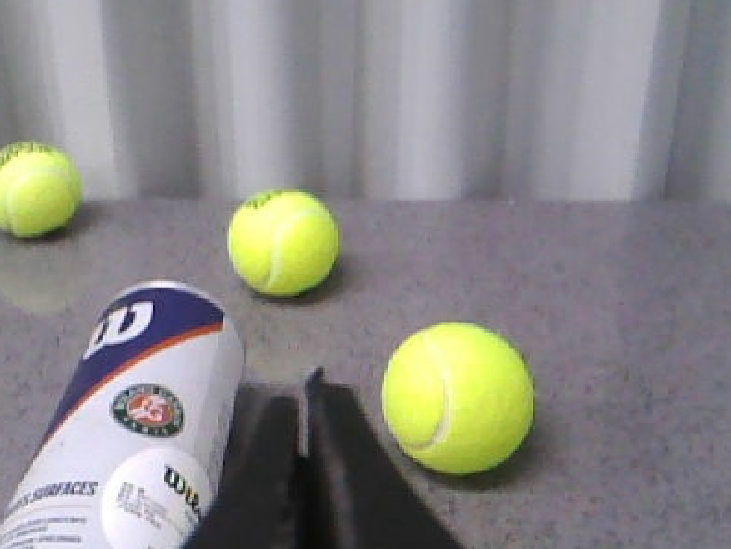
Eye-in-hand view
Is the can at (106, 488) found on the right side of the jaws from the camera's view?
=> No
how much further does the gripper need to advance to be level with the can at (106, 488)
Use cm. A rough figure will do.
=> 16
